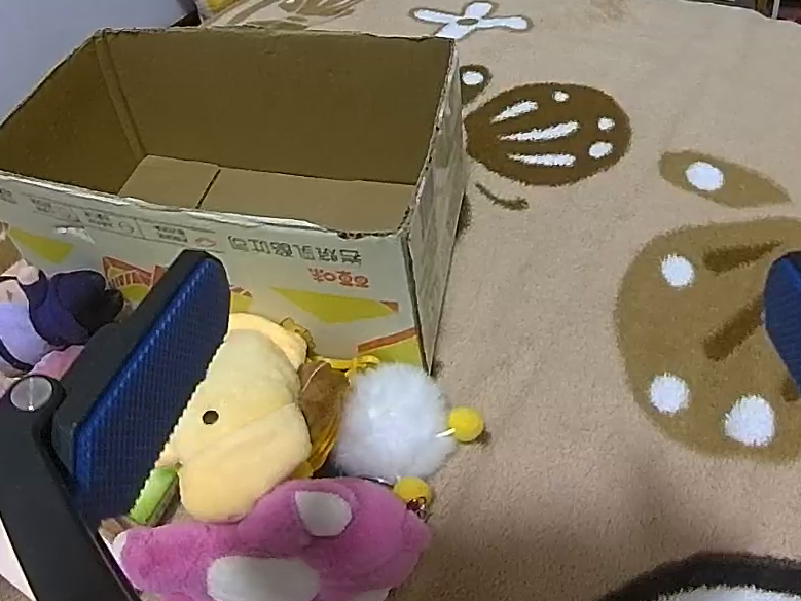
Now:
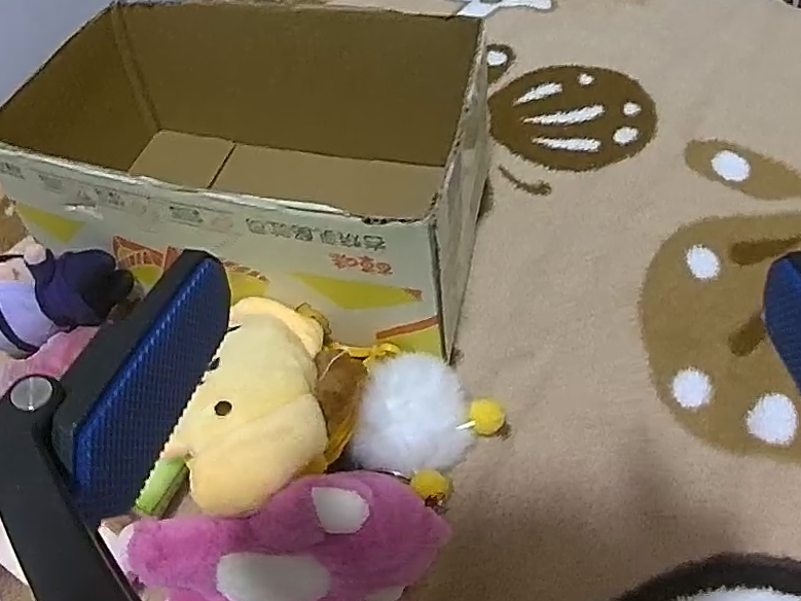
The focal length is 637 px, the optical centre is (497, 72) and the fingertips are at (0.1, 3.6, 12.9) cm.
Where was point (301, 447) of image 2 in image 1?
[286, 453]
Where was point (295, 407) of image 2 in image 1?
[279, 415]
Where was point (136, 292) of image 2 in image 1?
[125, 311]
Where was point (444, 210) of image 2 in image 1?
[416, 224]
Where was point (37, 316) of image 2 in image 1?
[31, 336]
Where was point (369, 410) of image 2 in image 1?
[351, 418]
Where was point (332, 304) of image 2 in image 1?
[314, 317]
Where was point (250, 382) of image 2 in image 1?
[236, 392]
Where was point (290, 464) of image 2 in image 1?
[276, 470]
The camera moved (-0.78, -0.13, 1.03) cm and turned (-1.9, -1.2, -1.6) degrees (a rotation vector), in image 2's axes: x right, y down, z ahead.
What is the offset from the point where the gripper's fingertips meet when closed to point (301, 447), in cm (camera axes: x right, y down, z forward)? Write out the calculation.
In image 1: (286, 453)
Lens distortion: too large to triangulate
Depth: about 18.4 cm
Right of the camera: about -6.7 cm
Down from the camera: about 12.9 cm
From the fingertips = (right, down, depth) - fingertips = (-6.7, 12.9, 18.4) - (0.1, 3.6, 12.9) = (-6.8, 9.3, 5.5) cm
Is that point where the fingertips would close? no
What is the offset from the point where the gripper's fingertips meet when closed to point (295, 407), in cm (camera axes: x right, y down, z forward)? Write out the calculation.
In image 1: (279, 415)
Lens distortion: too large to triangulate
Depth: about 19.5 cm
Right of the camera: about -7.2 cm
Down from the camera: about 11.9 cm
From the fingertips = (right, down, depth) - fingertips = (-7.2, 11.9, 19.5) - (0.1, 3.6, 12.9) = (-7.3, 8.3, 6.6) cm
Is that point where the fingertips would close? no
